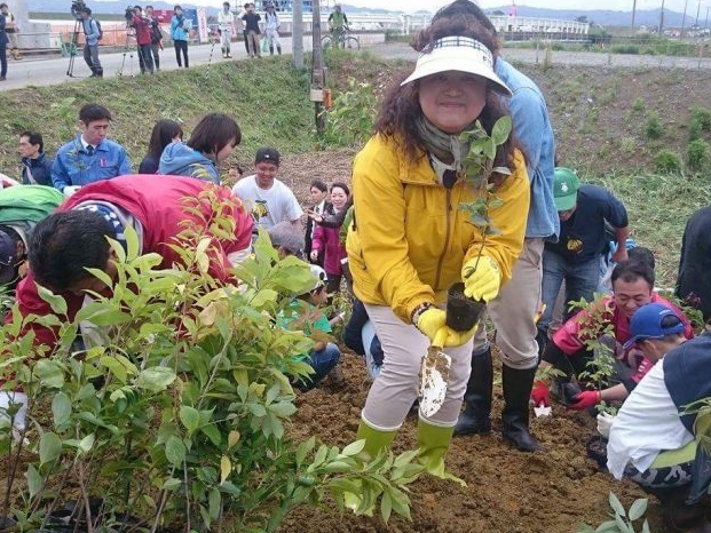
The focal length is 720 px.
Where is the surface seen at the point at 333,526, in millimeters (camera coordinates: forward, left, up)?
(2441, 72, -874)

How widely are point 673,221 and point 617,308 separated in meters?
7.32

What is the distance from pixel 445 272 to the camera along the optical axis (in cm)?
244

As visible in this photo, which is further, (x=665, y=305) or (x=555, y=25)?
(x=555, y=25)

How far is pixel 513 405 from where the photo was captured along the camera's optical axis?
3.09 meters

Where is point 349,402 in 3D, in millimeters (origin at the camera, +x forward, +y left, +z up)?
(3588, 27, -671)

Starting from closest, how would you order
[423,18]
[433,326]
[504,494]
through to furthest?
[433,326]
[504,494]
[423,18]

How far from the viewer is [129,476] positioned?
1.87 metres

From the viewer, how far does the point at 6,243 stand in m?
3.00

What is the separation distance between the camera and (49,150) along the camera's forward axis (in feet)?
31.9

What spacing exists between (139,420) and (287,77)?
1729 centimetres

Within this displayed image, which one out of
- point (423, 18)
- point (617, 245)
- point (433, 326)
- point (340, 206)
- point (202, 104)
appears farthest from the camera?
point (423, 18)

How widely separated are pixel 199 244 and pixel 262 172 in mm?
3725

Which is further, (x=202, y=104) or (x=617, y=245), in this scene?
(x=202, y=104)

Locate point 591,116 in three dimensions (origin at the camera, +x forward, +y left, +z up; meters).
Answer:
(15.16, -5.04, 3.22)

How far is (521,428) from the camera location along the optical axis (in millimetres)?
3125

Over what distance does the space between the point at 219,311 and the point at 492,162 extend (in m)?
0.94

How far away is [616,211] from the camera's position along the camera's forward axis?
4.32 m

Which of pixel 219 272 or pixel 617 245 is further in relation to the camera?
pixel 617 245

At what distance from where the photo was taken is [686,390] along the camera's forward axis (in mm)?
2259

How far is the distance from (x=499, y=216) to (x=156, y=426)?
1.25 m

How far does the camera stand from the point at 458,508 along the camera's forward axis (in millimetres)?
2650

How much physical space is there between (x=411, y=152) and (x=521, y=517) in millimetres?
1410
